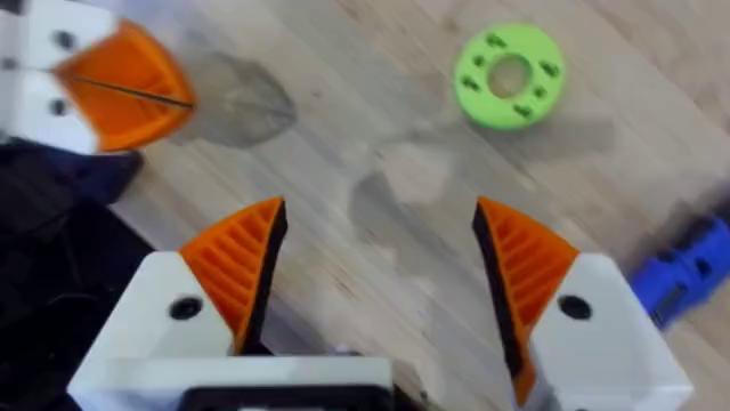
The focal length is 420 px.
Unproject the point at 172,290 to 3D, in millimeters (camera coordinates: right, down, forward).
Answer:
(-64, 30, 136)

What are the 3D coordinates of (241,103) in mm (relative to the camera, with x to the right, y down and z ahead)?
(-127, -95, 412)

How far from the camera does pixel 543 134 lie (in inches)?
14.71

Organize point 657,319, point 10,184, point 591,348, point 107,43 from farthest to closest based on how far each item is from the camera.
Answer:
point 10,184 → point 657,319 → point 107,43 → point 591,348

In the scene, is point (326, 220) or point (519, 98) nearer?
point (519, 98)

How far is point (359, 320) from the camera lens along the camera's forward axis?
1.412ft

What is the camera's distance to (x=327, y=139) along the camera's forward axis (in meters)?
0.404

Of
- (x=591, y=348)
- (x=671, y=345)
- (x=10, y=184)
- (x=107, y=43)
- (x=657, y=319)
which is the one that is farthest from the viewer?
(x=10, y=184)

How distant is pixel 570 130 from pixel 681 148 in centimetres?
9.3

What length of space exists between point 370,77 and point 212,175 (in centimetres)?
18.9

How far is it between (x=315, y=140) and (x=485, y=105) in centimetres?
16.1

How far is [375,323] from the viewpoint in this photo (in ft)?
1.405

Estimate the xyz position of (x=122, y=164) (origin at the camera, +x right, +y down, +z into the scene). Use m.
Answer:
(-0.251, -0.035, 0.424)

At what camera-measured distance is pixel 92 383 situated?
10.5cm

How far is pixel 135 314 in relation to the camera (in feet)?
0.416

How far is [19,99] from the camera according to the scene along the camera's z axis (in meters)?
0.246

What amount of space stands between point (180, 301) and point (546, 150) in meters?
0.336

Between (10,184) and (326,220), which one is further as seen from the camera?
(10,184)

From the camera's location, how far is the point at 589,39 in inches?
14.02

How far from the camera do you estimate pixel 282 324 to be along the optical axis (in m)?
0.444

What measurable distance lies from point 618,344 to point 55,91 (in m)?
0.301

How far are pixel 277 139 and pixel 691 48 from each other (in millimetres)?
370

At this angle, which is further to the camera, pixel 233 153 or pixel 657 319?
pixel 233 153
